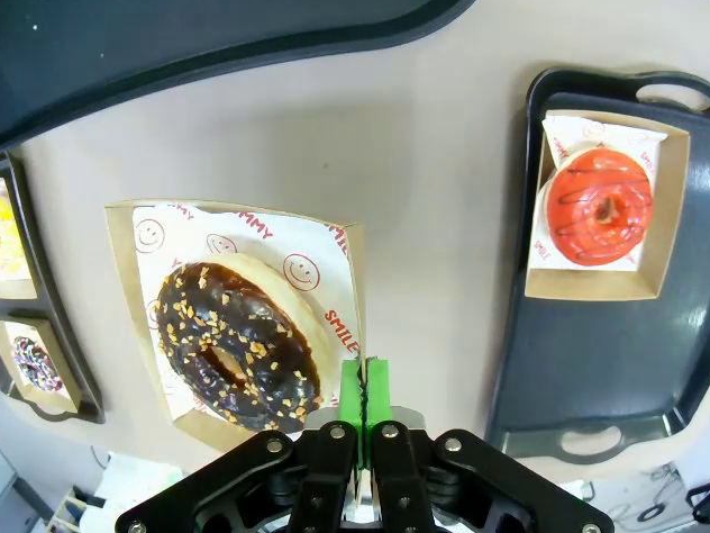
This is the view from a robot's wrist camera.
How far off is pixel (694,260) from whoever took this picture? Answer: about 296 millimetres
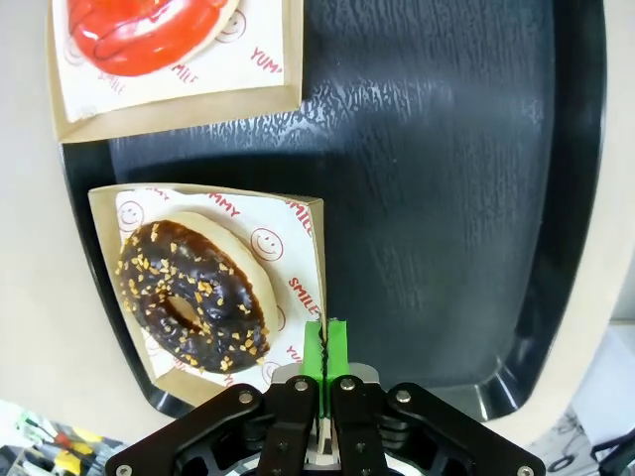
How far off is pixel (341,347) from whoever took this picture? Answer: about 122 millimetres
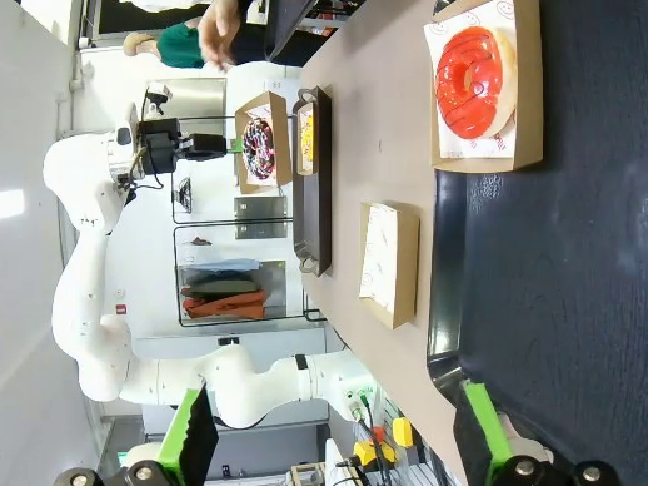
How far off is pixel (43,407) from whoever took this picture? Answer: about 2789 millimetres
